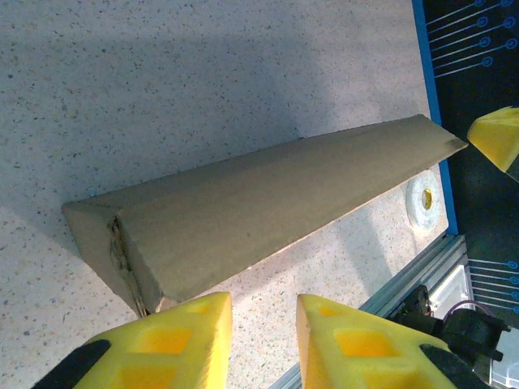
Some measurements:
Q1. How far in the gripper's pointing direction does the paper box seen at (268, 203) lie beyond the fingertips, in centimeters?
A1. roughly 6.3 cm

